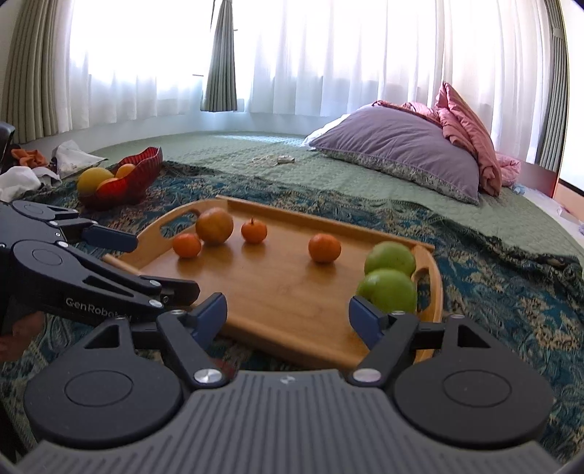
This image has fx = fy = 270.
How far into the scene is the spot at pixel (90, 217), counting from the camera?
I'd say 0.421 m.
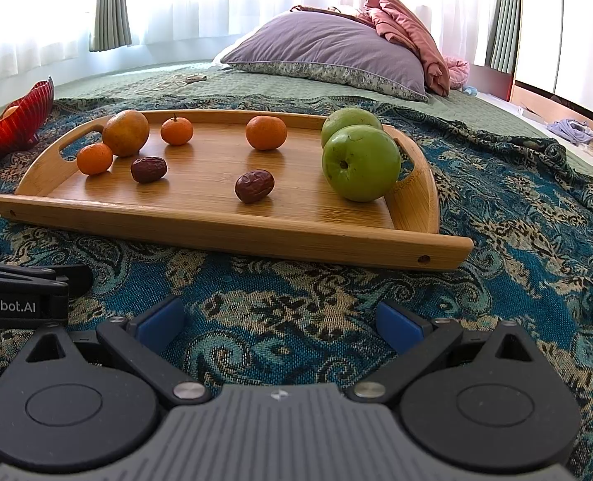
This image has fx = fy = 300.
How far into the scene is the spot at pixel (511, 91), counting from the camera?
I'd say 1.249 m.
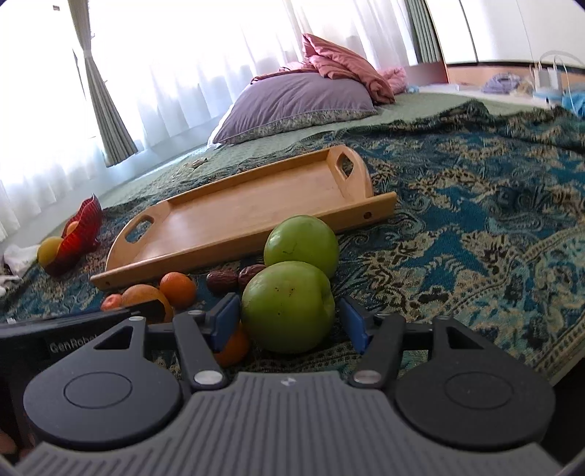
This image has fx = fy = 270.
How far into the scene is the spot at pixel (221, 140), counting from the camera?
I'd say 1.084 m.
